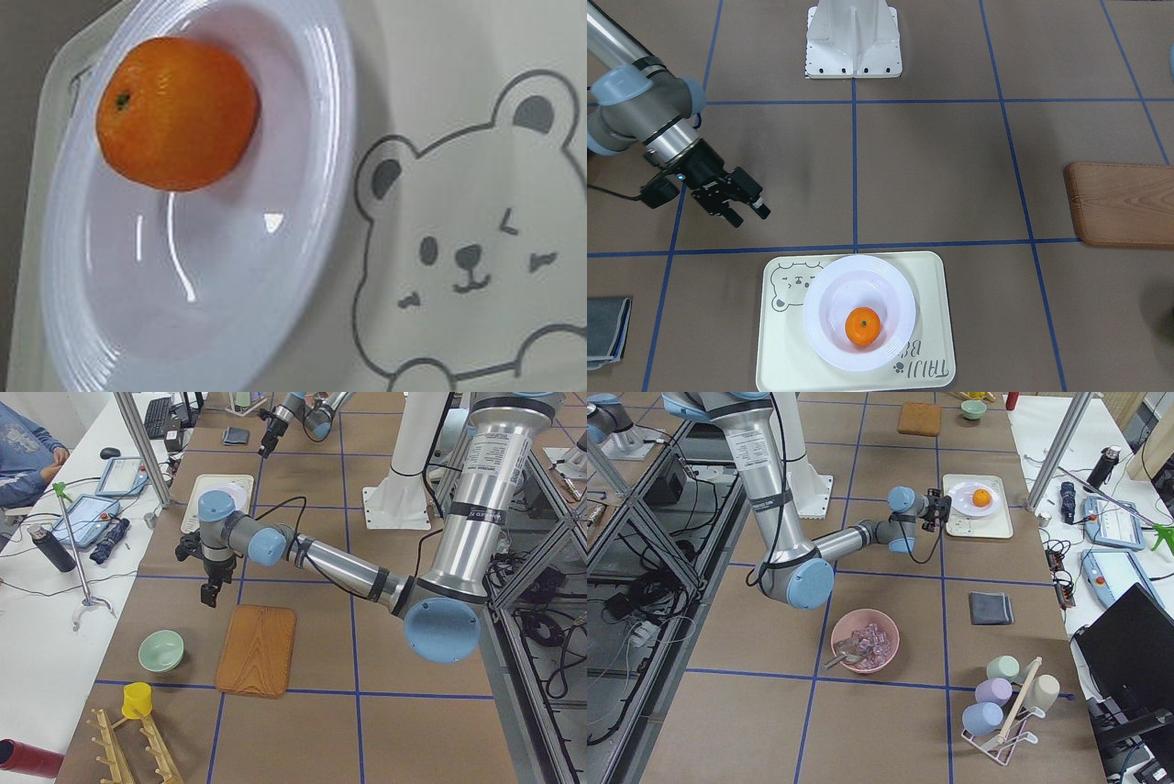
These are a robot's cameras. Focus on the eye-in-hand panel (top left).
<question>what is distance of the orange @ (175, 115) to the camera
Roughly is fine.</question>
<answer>Somewhere near 0.38 meters.</answer>
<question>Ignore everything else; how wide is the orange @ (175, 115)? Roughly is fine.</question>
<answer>Somewhere near 0.07 meters.</answer>
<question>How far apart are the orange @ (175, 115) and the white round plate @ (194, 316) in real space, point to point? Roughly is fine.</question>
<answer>Close to 0.10 meters.</answer>
